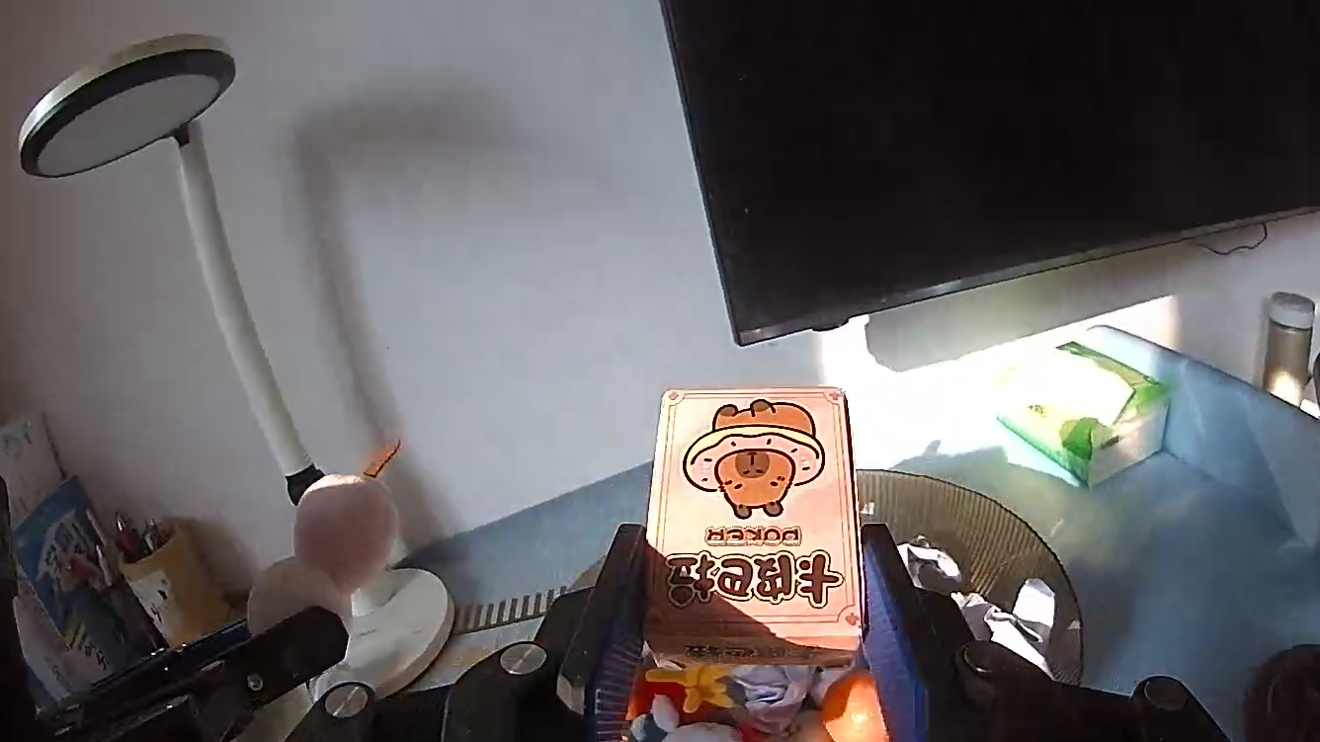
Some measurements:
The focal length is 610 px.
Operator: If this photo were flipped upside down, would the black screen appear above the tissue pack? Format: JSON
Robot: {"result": "no"}
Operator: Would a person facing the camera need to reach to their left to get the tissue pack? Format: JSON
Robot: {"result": "yes"}
